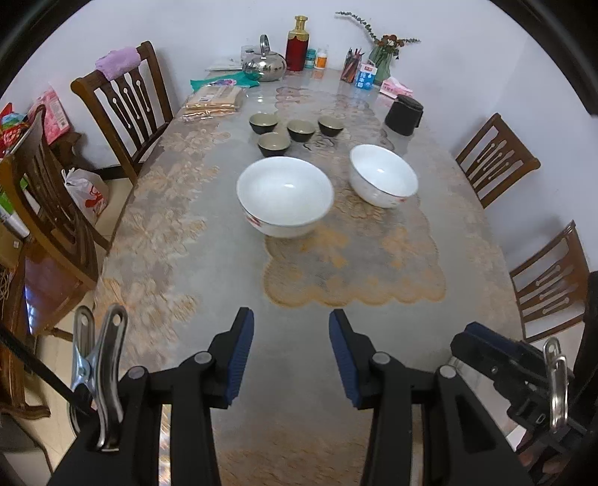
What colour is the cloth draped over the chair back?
Light purple
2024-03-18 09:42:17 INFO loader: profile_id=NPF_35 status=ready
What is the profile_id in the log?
NPF_35
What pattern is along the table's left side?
A floral pattern
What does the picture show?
A robot gripper's view of a dining table with white bowls, small dark cups, a kettle and a vase, surrounded by wooden chairs.
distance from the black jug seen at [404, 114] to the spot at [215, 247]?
Just about 58.5 centimetres.
